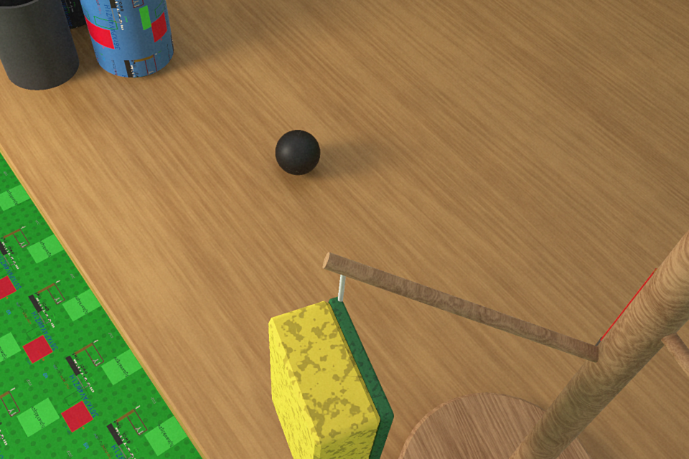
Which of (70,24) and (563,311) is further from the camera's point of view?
(70,24)

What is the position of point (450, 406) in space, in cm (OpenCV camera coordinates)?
(8.1, 13.6, 55.3)

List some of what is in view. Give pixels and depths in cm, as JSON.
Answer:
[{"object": "sponge", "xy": [326, 385], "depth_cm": 30.6}]

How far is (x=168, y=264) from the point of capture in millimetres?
627

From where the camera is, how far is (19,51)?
69.4cm

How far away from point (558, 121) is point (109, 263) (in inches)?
18.52

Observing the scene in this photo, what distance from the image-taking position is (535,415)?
0.55m

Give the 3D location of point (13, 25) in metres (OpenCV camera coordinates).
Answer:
(-0.307, -0.189, 0.669)

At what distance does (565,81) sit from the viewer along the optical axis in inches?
31.21

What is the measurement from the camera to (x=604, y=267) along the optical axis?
65.3cm

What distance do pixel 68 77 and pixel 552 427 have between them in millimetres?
594

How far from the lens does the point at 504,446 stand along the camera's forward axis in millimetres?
537

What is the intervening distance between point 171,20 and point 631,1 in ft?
1.81

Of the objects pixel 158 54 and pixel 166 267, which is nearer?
pixel 166 267

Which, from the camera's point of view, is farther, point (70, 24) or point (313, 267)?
point (70, 24)

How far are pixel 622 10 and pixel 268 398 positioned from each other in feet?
2.10

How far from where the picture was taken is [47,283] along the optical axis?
162.8 cm

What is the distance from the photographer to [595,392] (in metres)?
0.34
